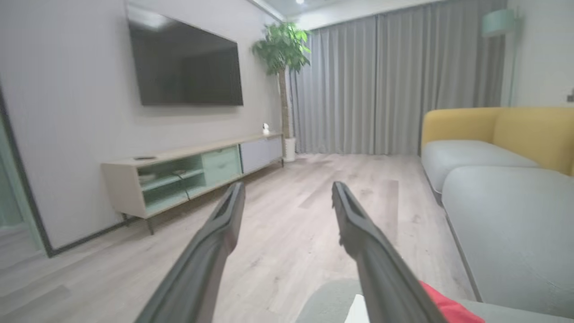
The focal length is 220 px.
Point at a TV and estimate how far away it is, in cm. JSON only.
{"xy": [186, 58], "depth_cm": 192.0}
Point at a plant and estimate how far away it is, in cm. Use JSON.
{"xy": [281, 48], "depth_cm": 288.4}
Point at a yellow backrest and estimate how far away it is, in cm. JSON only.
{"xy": [532, 129], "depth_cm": 147.6}
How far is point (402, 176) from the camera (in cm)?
237.6
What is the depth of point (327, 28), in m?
3.490
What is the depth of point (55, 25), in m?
1.212
